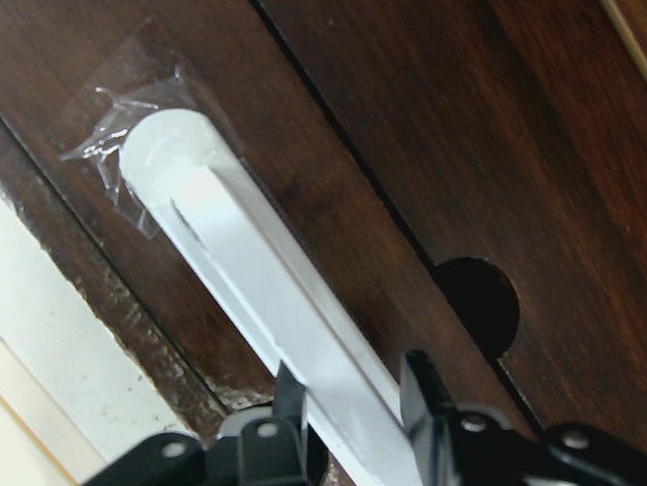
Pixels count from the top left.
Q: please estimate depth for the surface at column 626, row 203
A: around 18.1 cm
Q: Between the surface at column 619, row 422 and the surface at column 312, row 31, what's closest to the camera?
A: the surface at column 312, row 31
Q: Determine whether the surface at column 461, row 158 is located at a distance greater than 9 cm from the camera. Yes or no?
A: yes
